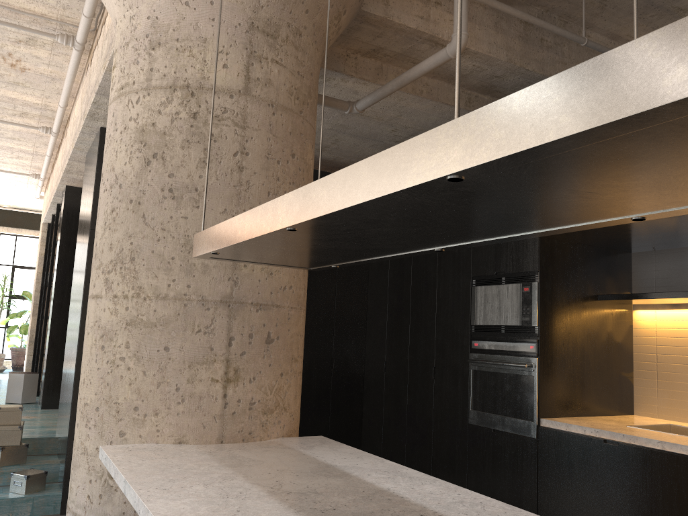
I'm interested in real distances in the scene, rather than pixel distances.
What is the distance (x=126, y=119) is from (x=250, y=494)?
1.82 meters

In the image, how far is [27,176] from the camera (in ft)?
30.5

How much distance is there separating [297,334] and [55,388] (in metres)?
5.00

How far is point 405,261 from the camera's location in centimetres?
545

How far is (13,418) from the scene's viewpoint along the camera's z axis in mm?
4723

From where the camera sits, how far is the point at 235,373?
259 centimetres

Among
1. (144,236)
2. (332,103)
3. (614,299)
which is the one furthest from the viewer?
(614,299)

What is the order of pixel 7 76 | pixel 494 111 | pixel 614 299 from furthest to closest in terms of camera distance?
pixel 7 76, pixel 614 299, pixel 494 111

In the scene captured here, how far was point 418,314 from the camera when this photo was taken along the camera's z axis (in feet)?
17.1

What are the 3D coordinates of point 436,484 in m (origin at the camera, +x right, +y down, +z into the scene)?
(0.31, 0.76, 2.00)

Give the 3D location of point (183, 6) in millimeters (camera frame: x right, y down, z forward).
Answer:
(-735, -1150, 2722)

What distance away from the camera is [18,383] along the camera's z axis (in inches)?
276

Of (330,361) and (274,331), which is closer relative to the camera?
(274,331)

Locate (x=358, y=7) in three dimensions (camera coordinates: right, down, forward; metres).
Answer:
(0.08, -1.42, 3.39)

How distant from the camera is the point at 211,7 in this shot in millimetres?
2722

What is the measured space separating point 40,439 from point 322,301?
8.83 ft

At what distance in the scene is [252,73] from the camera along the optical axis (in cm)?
275

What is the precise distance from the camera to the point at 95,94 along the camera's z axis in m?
4.18

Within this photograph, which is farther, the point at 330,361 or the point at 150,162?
the point at 330,361

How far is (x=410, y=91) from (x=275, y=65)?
1.64 m

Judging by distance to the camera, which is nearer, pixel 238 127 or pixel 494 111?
pixel 494 111

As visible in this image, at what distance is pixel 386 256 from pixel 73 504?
1.83 metres

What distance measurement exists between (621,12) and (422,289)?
8.44 ft
